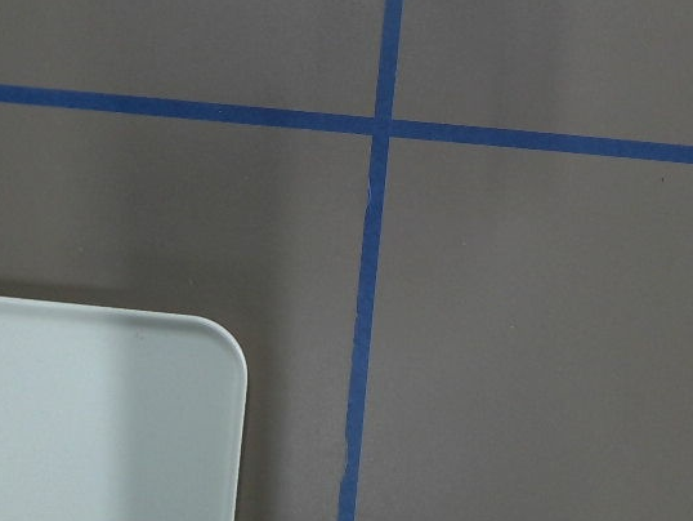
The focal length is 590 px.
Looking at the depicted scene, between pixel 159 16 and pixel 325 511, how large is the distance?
0.303 metres

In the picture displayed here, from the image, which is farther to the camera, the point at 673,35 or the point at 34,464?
the point at 34,464

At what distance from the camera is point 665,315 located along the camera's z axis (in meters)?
0.345

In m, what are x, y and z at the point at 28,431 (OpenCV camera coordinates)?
(-0.184, 0.099, 0.352)

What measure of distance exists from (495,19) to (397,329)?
0.186 m

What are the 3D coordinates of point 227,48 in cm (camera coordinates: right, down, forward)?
(-6.8, -12.0, 33.6)

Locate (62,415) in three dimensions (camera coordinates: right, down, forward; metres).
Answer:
(-0.164, 0.090, 0.351)

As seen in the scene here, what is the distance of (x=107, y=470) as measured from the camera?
1.159 ft

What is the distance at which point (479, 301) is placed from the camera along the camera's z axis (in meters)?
0.346

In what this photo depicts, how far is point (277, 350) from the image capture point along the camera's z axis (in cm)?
35.0

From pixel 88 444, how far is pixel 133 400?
0.122 feet

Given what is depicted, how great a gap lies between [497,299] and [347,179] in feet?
0.368

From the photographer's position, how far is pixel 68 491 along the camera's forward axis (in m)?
0.354

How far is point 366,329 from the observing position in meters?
0.349

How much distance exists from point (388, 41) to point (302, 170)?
8.8 centimetres

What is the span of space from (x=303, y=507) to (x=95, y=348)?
0.500 ft

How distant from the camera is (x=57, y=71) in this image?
0.339m

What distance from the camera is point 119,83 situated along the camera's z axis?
33.9 cm

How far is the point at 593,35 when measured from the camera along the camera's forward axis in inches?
13.09
